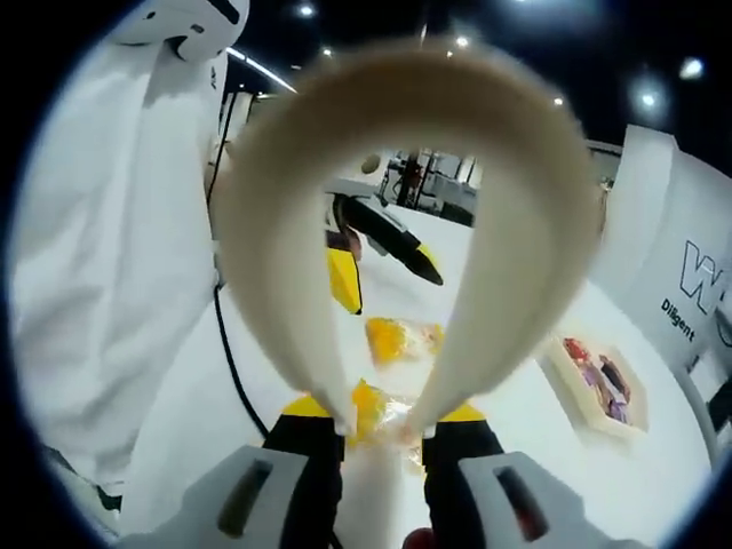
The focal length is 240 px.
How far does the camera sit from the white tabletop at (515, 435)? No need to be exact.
Approximately 14cm.

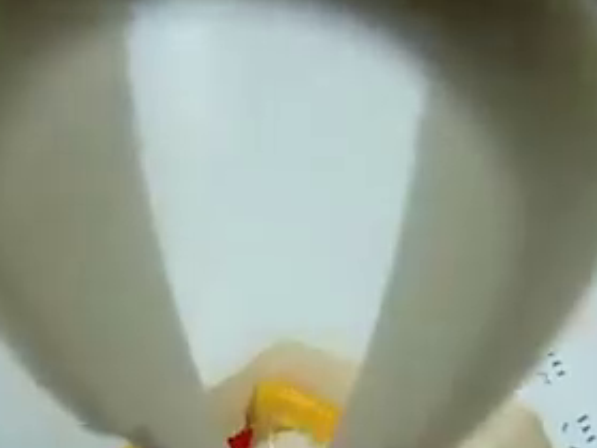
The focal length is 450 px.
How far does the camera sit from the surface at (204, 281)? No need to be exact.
Approximately 21cm.

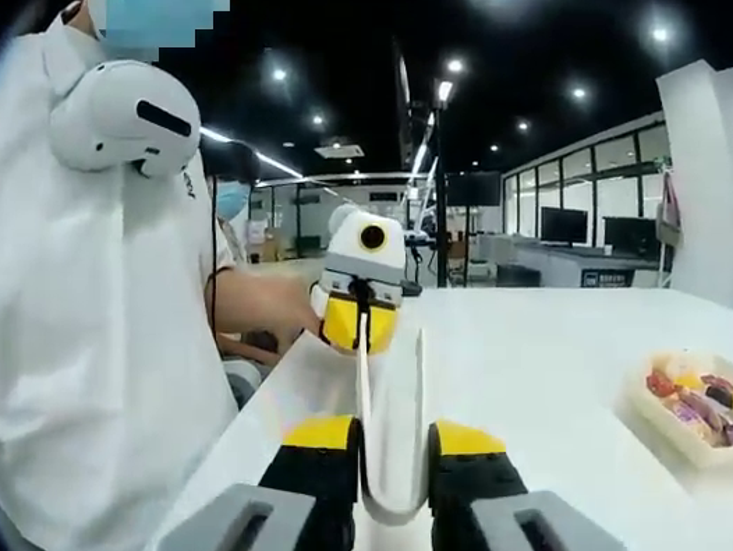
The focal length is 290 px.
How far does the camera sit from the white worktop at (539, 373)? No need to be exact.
Approximately 27cm.

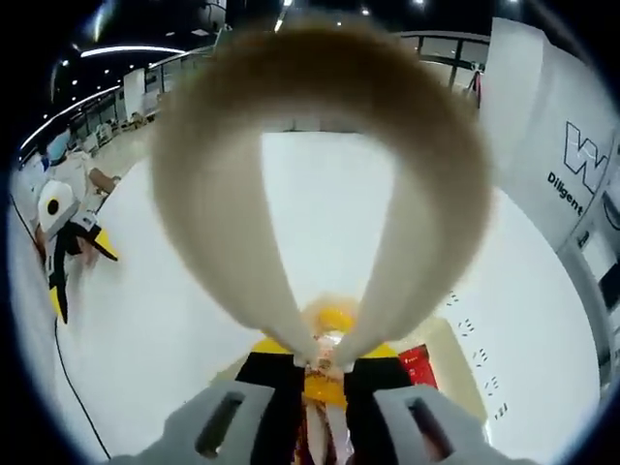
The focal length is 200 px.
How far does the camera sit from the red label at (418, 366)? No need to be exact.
Approximately 13cm.

